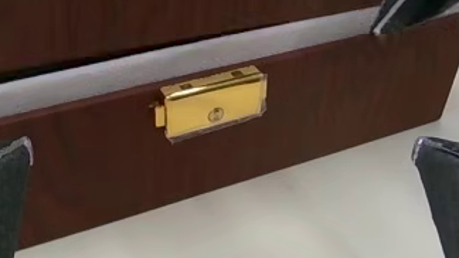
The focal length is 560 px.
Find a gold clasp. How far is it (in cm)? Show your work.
Location: (201, 105)
Endpoints: (155, 117), (265, 89)
Apparent size = √((265 - 155)² + (117 - 89)²) = 114 px
True size ≈ 3.5 cm
Depth = focal length · true size / apparent size = 560 · 3.5 / 114 = 17.2 cm
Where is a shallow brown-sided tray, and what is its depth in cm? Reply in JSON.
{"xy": [108, 166], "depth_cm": 17.1}
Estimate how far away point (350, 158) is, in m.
0.212
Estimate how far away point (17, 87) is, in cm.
15.0
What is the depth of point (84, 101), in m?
0.157
